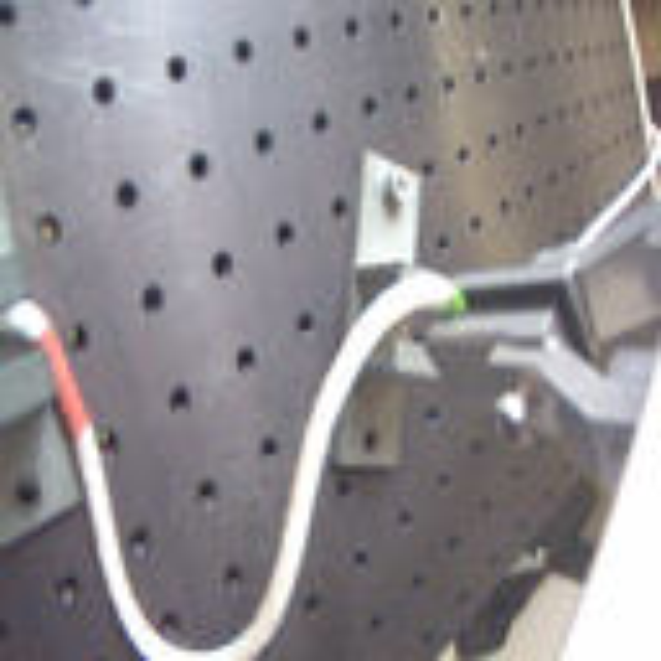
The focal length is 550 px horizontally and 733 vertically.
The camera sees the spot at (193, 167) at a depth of 17.0 centimetres.
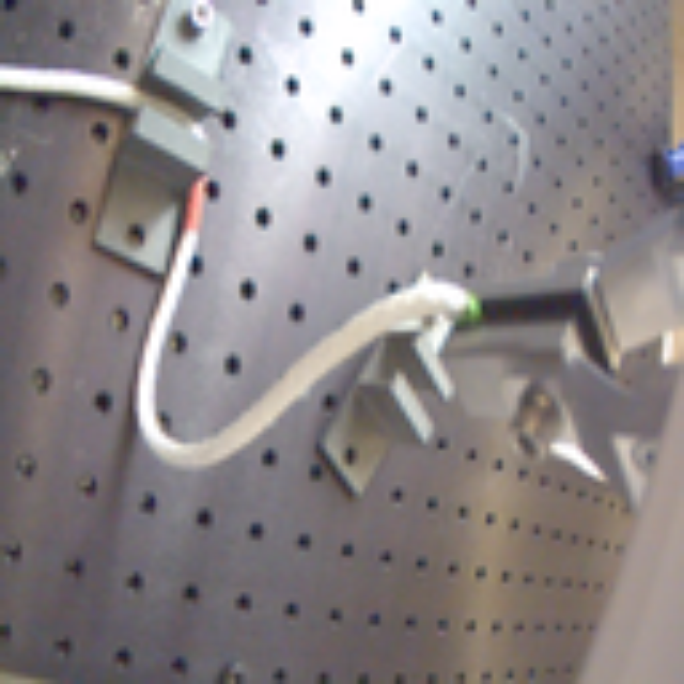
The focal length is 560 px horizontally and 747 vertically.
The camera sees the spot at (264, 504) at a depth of 23.7 centimetres.
